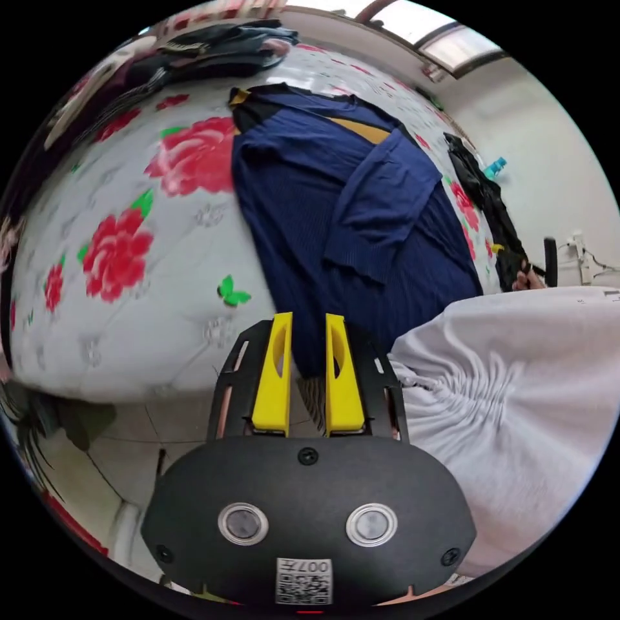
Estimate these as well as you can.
How far into the scene is the point at <199, 239>, counting from the camera? -> about 15.9 centimeters
Of the point at <411, 286> and the point at <206, 250>, which one is farther from the camera? -> the point at <411, 286>
In this picture, how far from the camera is the point at <264, 272>? -> about 17.9 centimeters
